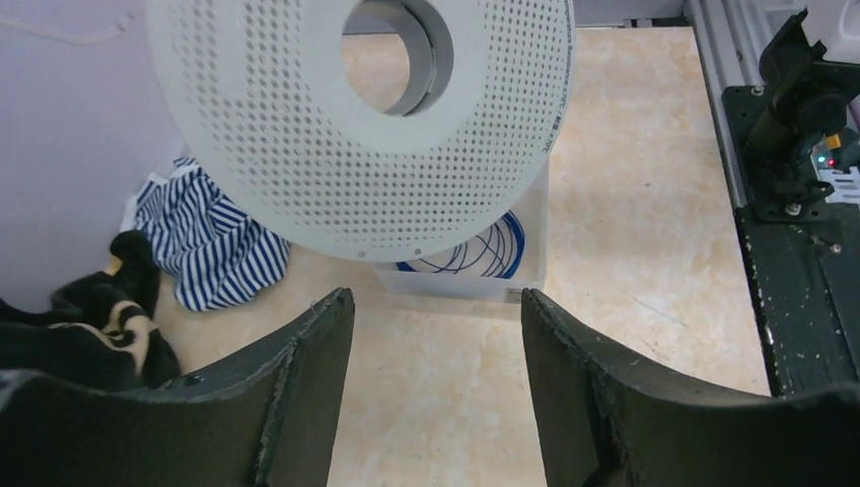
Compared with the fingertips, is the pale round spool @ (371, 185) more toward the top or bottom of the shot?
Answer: top
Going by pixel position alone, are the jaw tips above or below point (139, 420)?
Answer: above
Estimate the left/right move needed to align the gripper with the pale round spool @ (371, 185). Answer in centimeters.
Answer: 3.1 cm left
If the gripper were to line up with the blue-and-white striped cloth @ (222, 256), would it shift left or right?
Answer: left
